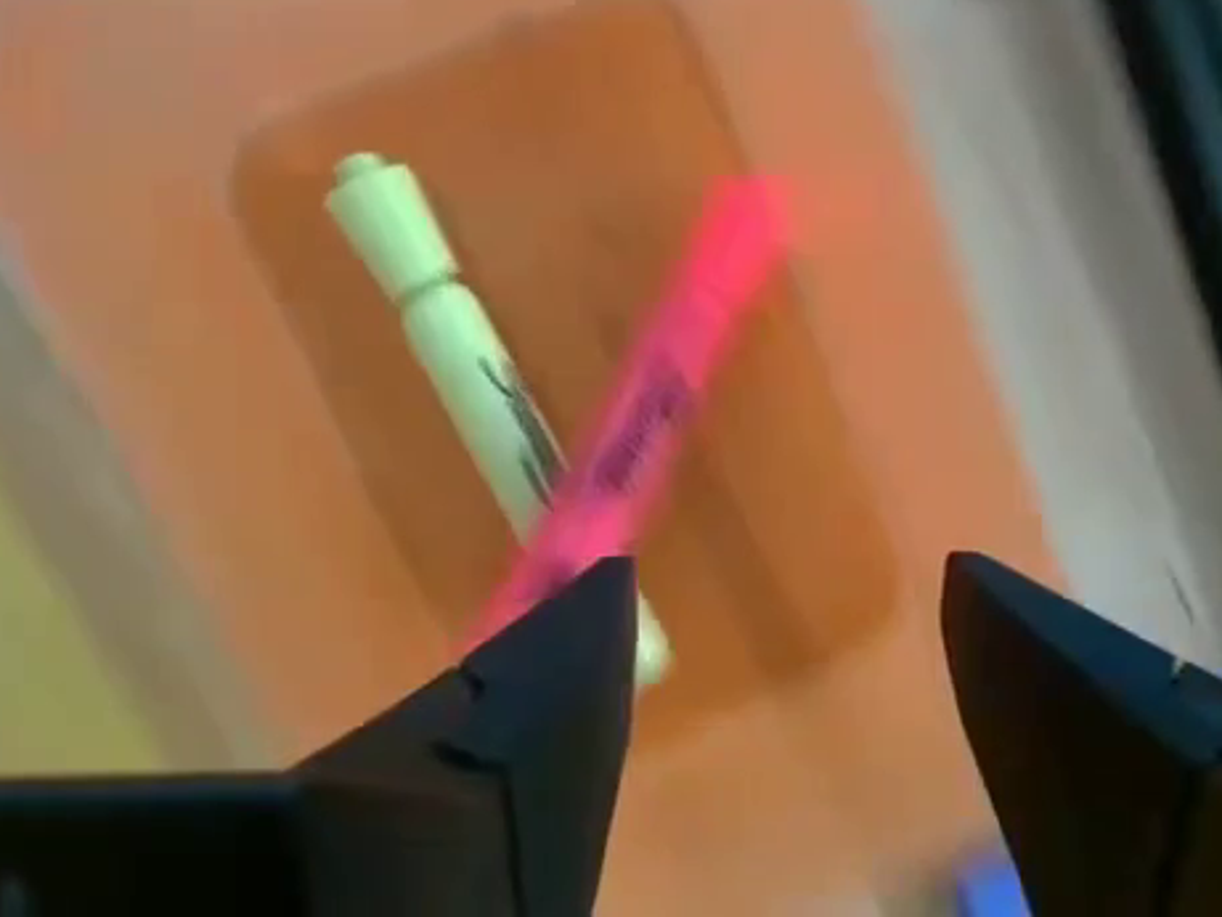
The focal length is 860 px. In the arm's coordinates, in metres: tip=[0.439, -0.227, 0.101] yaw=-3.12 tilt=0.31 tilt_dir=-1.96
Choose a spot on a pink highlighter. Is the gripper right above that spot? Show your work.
Pink highlighter: pixel (616, 478)
Spot straight below the gripper: (708, 492)
Gap right in the image ≈ -0.022 m
Gap up in the image ≈ 0.005 m
Image right, in the arm's axes = (cos(yaw), sin(yaw)) = (cos(-3.12), sin(-3.12)) = (-1.000, -0.022)
Image up, in the arm's axes = (-sin(yaw), cos(yaw)) = (0.022, -1.000)
Move = gap right * image right + gap up * image up = -0.022 * (-1.000, -0.022) + 0.005 * (0.022, -1.000) = (0.022, -0.005) m
Target = tip + move = (0.439, -0.227) + (0.022, -0.005) = (0.461, -0.232) m
Distance to move = sqrt(0.022^2 + (-0.005)^2) = 0.023 m
Lined up (within 0.02 m)? 0.023 >= 0.02, so no
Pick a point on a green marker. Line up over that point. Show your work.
Green marker: pixel (375, 202)
Spot straight below the gripper: (708, 492)
Gap right in the image ≈ -0.068 m
Gap up in the image ≈ 0.060 m
Image right, in the arm's axes = (cos(yaw), sin(yaw)) = (cos(-3.12), sin(-3.12)) = (-1.000, -0.022)
Image up, in the arm's axes = (-sin(yaw), cos(yaw)) = (0.022, -1.000)
Move = gap right * image right + gap up * image up = -0.068 * (-1.000, -0.022) + 0.060 * (0.022, -1.000) = (0.069, -0.059) m
Target = tip + move = (0.439, -0.227) + (0.069, -0.059) = (0.508, -0.286) m
Distance to move = sqrt(0.069^2 + (-0.059)^2) = 0.091 m
Lined up to begin with (within 0.02 m)? 0.091 >= 0.02, so no
